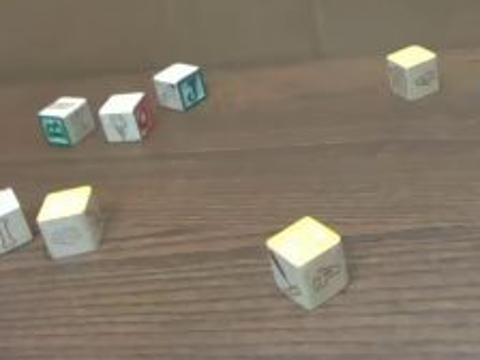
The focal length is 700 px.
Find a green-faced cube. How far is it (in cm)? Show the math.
Position in the image: (67, 118)
Edges: (39, 121), (93, 121)
Size in the image = 93 - 39 = 54 px
True size ~ 4.3 cm
Distance from the camera = focal length * true size / size in the image = 700 * 4.3 / 54 = 55.7 cm
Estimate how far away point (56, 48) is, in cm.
73.0
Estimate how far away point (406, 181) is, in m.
0.45
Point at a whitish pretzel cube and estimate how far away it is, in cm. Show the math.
Position in the image: (305, 245)
Edges: (287, 227), (330, 296)
Size in the image = sqrt((330 - 287)**2 + (296 - 227)**2) = 81 px
True size ~ 4.2 cm
Distance from the camera = focal length * true size / size in the image = 700 * 4.2 / 81 = 36.3 cm
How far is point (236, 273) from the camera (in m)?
0.40
